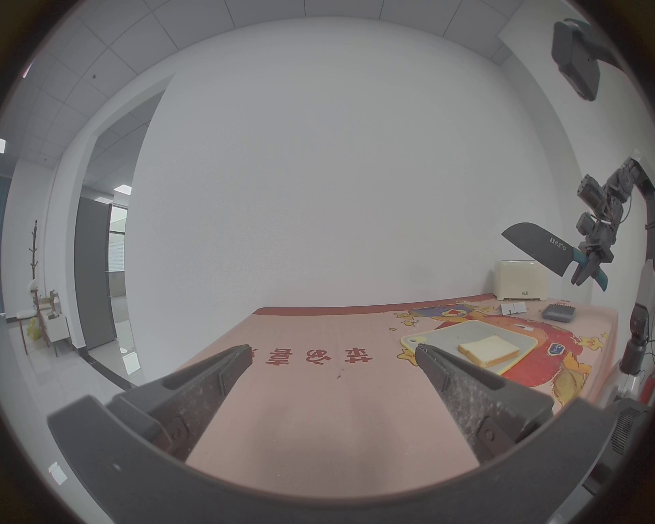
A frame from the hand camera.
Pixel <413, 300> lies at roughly 65.3 centimeters from the camera.
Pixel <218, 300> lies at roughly 64.3 centimeters from the camera.
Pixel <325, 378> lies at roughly 23.9 centimeters from the camera.
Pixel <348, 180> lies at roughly 66.0 centimeters from the camera.
